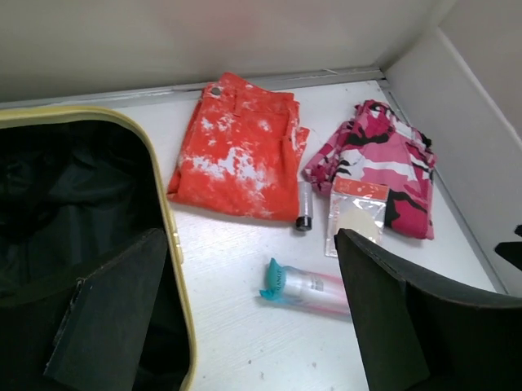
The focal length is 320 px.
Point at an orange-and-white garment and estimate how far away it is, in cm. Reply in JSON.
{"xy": [236, 155], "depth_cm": 58.4}
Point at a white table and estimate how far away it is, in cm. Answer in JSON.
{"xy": [245, 350], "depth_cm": 49.1}
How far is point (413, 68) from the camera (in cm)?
85.9
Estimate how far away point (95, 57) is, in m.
0.520
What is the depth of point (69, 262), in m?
0.461
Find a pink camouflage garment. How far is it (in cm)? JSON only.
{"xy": [383, 163], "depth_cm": 69.1}
